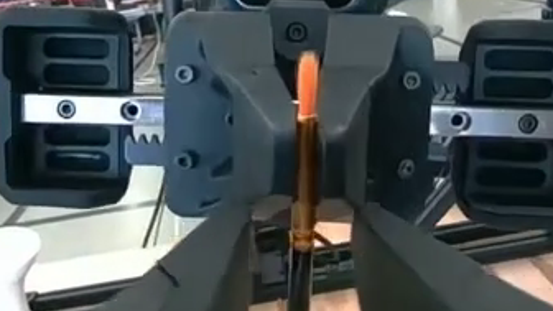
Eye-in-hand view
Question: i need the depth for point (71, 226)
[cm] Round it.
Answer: 279 centimeters from the camera.

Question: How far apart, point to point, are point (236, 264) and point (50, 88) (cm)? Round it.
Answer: Approximately 11 centimeters.

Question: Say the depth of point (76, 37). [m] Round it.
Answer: 0.16 meters.

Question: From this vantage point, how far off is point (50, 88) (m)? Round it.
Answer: Looks like 0.17 meters.

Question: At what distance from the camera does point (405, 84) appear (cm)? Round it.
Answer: About 15 centimeters.

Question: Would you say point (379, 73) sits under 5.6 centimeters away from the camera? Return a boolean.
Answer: False

